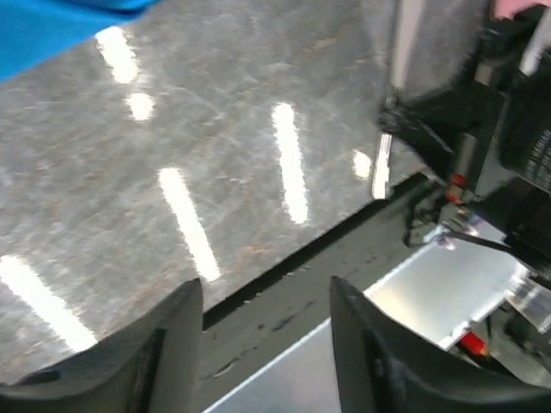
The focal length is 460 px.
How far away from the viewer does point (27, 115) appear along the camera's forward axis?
0.629ft

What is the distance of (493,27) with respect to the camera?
23.0cm

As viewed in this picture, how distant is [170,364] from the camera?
0.098m

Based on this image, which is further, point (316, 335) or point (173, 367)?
point (316, 335)

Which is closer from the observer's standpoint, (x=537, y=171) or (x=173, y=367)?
(x=173, y=367)

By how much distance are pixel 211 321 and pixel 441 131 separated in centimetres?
22.3

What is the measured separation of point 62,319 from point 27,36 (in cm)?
16.8

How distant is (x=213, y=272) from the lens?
32.7 cm

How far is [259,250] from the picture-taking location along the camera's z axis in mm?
346

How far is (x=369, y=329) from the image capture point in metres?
0.099

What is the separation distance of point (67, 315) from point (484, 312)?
2.936 feet

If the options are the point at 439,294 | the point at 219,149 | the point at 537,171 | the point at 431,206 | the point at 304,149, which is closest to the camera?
the point at 537,171

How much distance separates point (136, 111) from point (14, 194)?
0.067 metres

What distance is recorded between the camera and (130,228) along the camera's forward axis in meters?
0.259

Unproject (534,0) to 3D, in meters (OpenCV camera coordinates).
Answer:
(0.190, -0.151, 0.344)

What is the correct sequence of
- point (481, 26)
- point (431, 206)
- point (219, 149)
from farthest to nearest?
point (431, 206) > point (481, 26) > point (219, 149)

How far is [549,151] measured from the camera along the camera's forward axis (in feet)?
0.738

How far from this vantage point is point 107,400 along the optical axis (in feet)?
0.201

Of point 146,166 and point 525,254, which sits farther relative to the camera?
point 525,254

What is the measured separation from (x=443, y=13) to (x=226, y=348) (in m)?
0.310

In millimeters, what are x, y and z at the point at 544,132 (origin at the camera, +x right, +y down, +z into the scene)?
(132, -36, 226)

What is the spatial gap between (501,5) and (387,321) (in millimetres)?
320

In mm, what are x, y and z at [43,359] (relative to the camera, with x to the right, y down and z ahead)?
(-142, 94, 273)
